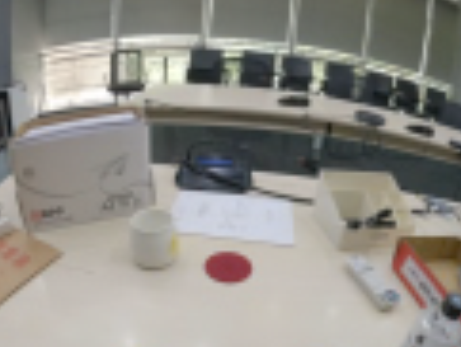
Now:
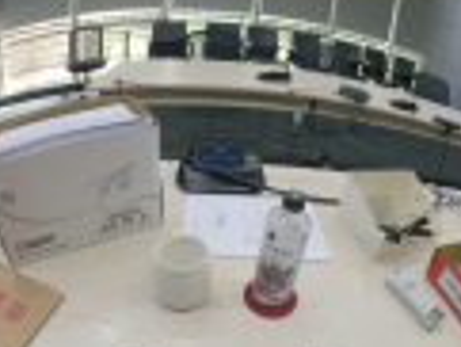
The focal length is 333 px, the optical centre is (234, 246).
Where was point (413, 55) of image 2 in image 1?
[443, 85]
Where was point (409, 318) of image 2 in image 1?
[363, 298]
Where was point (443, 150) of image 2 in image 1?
[458, 173]
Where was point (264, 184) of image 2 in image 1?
[251, 185]
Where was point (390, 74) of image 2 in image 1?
[421, 105]
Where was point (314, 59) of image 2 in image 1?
[345, 89]
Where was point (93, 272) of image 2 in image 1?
[89, 239]
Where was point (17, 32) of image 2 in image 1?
[59, 50]
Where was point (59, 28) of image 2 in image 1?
[100, 50]
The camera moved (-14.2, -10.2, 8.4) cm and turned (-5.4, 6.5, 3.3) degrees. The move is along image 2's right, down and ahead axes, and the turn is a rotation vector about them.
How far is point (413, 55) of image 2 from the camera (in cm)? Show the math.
In image 1: (443, 85)
Lens distortion: too large to triangulate
Estimated depth ≈ 519.6 cm
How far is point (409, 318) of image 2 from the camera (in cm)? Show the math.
In image 1: (363, 298)
Lens distortion: too large to triangulate
Estimated depth ≈ 53.7 cm
